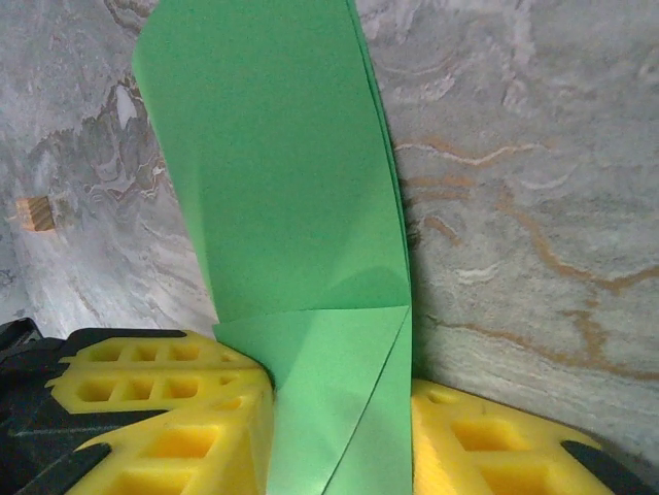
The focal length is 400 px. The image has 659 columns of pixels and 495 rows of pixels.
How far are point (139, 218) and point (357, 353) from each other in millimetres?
142

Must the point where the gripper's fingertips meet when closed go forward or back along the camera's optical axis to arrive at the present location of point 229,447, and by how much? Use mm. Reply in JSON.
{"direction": "back", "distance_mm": 29}

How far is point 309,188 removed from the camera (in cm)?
10.5

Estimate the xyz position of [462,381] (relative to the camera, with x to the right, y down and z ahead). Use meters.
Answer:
(0.028, 0.028, 0.085)

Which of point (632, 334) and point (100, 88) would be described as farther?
point (100, 88)

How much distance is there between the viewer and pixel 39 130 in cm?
30.2

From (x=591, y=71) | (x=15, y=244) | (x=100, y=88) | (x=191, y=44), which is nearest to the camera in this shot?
(x=591, y=71)

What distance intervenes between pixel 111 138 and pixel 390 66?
0.171 m

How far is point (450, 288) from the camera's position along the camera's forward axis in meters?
0.083

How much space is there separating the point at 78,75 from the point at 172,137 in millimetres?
114

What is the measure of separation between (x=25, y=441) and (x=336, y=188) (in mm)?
101

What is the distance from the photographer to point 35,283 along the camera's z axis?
49.9 centimetres

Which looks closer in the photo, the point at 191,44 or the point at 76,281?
the point at 191,44

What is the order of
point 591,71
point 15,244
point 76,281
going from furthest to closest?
point 15,244 > point 76,281 > point 591,71

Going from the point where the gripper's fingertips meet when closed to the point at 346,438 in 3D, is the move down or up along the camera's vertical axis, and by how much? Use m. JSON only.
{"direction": "down", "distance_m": 0.021}

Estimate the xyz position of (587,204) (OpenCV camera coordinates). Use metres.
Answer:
(0.040, -0.007, 0.062)

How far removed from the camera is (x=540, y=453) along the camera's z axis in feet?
0.197

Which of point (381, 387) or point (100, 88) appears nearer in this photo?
point (381, 387)

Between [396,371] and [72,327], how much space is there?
40.1 centimetres

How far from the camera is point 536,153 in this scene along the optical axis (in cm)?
6.5

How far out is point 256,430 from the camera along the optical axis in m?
0.077

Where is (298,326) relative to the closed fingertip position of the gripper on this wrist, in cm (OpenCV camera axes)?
(-1.1, -1.2, 2.9)

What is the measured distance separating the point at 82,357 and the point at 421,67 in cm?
13.2

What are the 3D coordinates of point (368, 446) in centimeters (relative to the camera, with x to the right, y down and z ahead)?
(1.0, 5.5, 11.2)

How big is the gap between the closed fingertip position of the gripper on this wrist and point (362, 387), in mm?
16

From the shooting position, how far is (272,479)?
0.502 feet

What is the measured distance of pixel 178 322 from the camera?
192 mm
